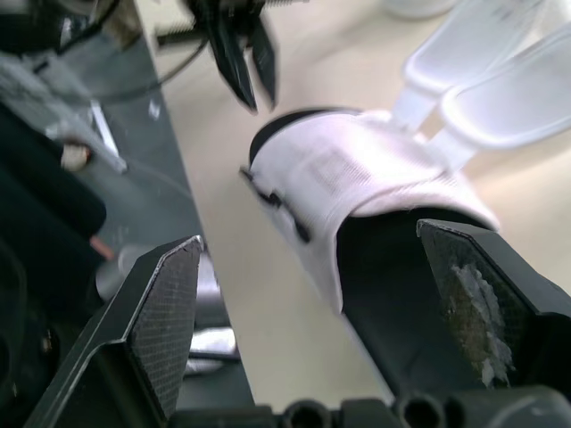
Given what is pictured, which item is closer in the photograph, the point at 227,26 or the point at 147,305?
the point at 147,305

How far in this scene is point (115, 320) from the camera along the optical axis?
0.207 ft

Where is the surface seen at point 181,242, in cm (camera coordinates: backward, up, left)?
(-9.1, -0.7, 2.7)

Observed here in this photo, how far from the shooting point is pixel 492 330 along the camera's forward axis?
69 mm

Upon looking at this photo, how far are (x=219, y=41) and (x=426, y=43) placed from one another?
0.427ft

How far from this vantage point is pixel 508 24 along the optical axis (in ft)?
0.63

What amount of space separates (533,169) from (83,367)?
0.774 ft

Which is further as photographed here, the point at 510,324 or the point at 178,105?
the point at 178,105

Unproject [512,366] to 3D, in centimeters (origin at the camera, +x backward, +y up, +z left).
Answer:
(-6.5, -2.9, -4.4)

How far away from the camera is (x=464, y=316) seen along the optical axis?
0.257ft

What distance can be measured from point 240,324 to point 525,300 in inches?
6.98

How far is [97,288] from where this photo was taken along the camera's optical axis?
17.05 inches

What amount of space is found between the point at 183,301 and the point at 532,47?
0.21 m

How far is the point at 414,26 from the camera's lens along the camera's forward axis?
0.982 feet

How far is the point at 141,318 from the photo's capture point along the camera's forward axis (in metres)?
0.06

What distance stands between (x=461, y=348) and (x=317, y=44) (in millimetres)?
307

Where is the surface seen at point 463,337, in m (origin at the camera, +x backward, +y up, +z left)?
(-0.079, -0.028, -0.041)

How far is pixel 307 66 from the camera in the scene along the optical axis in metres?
0.31

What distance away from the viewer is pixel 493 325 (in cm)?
6.8

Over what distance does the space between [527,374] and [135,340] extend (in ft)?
0.23

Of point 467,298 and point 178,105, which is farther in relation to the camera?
point 178,105

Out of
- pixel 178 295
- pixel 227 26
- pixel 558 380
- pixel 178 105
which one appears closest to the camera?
pixel 558 380

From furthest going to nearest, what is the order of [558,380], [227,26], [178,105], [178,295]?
[178,105], [227,26], [178,295], [558,380]
